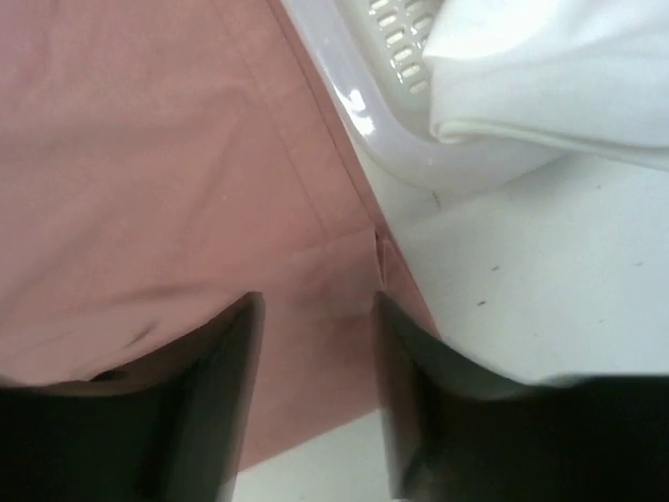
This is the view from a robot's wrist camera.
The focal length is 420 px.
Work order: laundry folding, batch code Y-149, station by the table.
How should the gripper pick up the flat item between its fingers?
Pinch a fold of the fabric gently and lift it slowly so it doesn't slip or bunch up.

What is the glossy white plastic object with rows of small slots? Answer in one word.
Basket

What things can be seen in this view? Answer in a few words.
Pink cloth, white plastic basket, white cloth, dark gripper fingers

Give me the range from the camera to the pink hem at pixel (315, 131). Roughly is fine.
The depth is 23 centimetres.

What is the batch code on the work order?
The batch code is Y-149.

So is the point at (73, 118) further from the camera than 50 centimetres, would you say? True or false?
False

